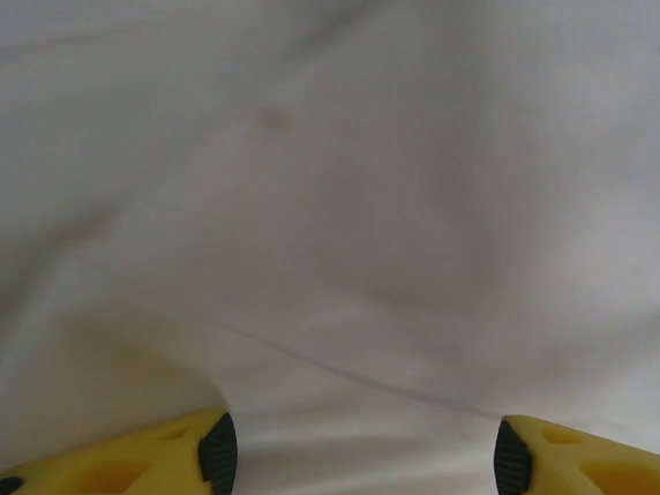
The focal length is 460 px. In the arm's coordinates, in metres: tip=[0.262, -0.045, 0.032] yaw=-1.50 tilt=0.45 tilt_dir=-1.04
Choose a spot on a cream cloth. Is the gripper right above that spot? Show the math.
Cream cloth: at (381, 197)
Where the gripper would land: (330, 386)
Gap right in the picture ≈ 0.012 m
Gap up in the picture ≈ 0.047 m
Picture right, in the arm's axes = (cos(yaw), sin(yaw)) = (cos(-1.50), sin(-1.50)) = (0.071, -0.997)
Picture up, in the arm's axes = (-sin(yaw), cos(yaw)) = (0.997, 0.071)
Move = gap right × picture right + gap up × picture up = 0.012 × (0.071, -0.997) + 0.047 × (0.997, 0.071) = (0.048, -0.009) m
Target = tip + move = (0.262, -0.045) + (0.048, -0.009) = (0.310, -0.054) m
Length of the move = √(0.048² + (-0.009)²) = 0.049 m
Lined up (within 0.02 m)? 0.049 ≥ 0.02, so no
